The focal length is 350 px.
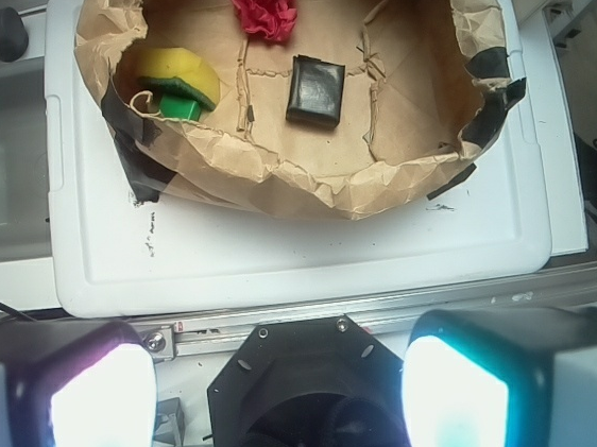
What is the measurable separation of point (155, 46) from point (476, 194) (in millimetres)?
293

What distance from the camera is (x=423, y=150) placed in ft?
0.949

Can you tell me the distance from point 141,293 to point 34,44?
249 mm

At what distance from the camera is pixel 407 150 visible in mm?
289

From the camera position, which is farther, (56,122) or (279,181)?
(56,122)

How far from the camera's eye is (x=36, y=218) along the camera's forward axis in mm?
274

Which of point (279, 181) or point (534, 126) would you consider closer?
point (279, 181)

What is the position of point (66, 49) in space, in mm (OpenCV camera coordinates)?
(-200, -152, 274)

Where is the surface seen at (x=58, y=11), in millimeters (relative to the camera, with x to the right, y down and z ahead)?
(-211, -190, 275)

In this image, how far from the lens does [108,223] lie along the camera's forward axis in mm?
269

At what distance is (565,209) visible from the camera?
0.303 meters

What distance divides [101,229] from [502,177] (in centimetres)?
33.4

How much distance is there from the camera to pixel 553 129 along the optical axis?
30.5 centimetres

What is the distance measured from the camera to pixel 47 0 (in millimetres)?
284

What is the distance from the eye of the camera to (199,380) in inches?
10.62

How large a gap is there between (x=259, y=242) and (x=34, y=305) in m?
0.198

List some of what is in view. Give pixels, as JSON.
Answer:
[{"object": "black hexagonal plate", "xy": [305, 384]}]
